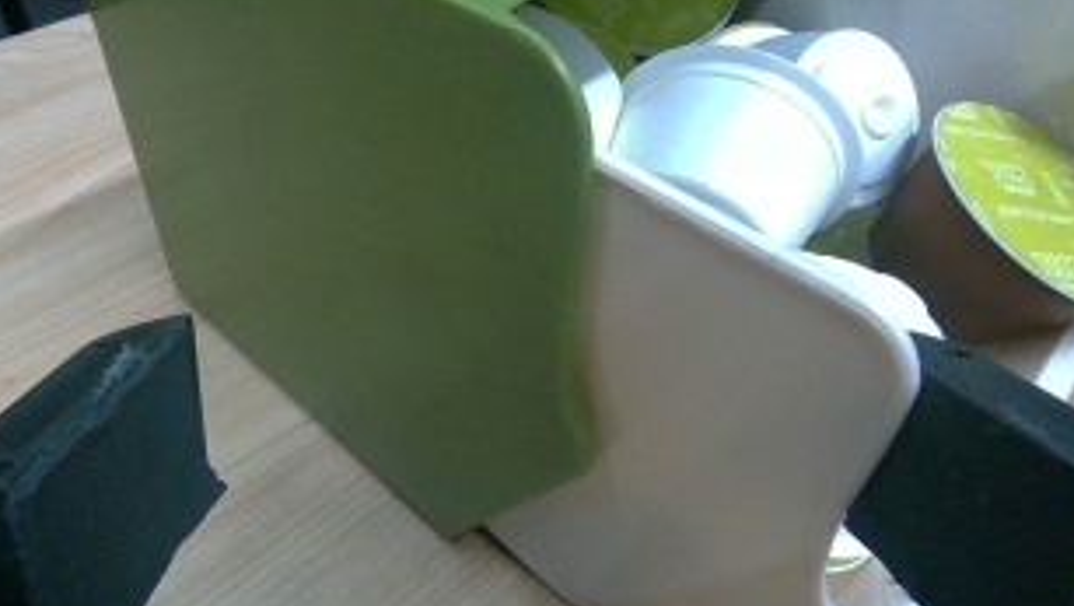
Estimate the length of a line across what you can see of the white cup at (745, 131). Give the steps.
Real size ≈ 5.0 cm
Opposite edges: (635, 71), (853, 191)
Size in the image = √((853 − 635)² + (191 − 71)²) = 249 px
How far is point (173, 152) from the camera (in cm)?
18.0
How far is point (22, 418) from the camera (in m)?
0.074
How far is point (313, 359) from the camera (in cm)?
18.3
